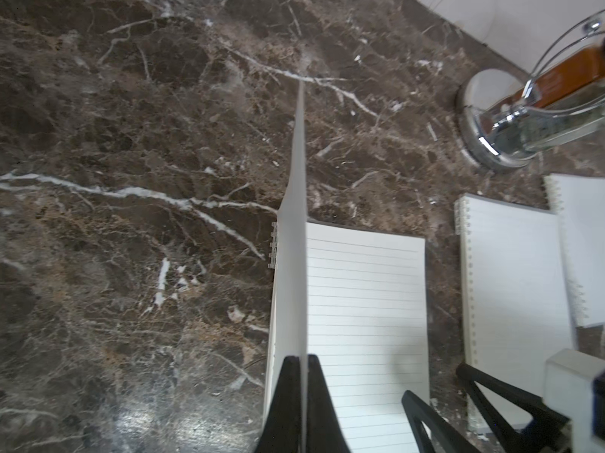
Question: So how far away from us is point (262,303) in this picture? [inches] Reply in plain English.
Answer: The camera is separated from point (262,303) by 9.7 in.

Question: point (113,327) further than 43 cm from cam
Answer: No.

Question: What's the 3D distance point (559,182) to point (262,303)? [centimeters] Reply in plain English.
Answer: The real-world distance between point (559,182) and point (262,303) is approximately 47.1 cm.

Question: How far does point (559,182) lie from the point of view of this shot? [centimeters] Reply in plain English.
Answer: Point (559,182) is at a depth of 39.0 cm.

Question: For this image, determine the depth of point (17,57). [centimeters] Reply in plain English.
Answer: The range from the camera to point (17,57) is 22.2 cm.

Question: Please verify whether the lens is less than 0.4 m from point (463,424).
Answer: Yes.

